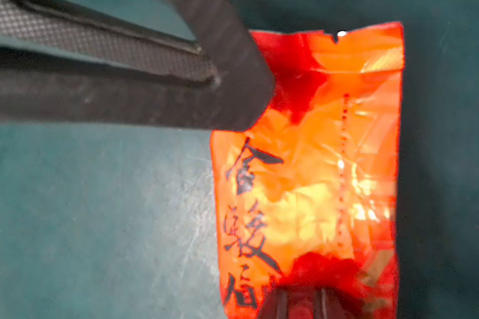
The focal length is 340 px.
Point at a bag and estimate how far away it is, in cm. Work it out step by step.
Location: (306, 174)
Endpoints: (216, 211), (395, 216)
Apparent size = sqrt((395 - 216)^2 + (216 - 211)^2) = 179 px
Real size: about 5.1 cm
Distance = focal length * real size / apparent size = 340 * 5.1 / 179 = 9.7 cm
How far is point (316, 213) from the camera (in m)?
0.091
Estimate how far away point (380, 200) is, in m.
0.088
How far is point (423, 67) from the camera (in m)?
0.113
